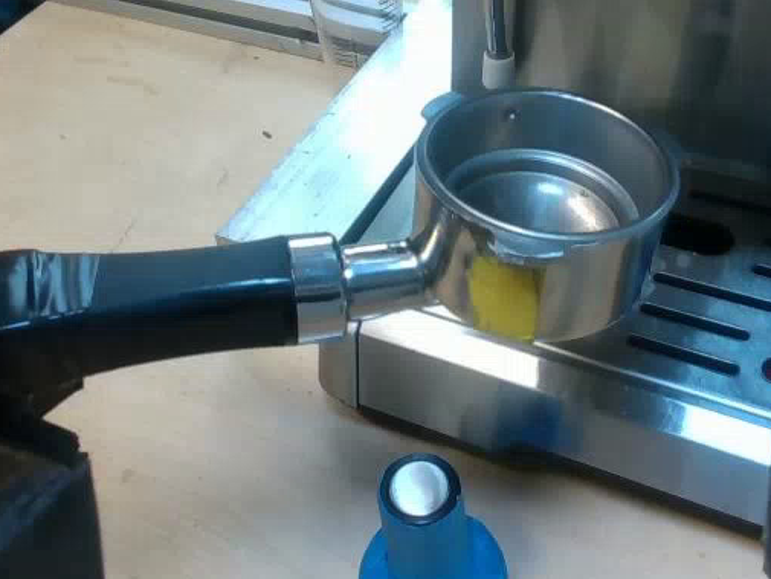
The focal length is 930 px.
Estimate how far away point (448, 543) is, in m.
0.28
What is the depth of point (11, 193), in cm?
49.3
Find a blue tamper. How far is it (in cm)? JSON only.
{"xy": [431, 550], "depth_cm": 27.7}
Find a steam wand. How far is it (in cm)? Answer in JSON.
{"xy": [492, 6], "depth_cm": 36.0}
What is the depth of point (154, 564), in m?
0.34
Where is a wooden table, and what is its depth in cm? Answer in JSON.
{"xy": [141, 144], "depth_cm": 51.1}
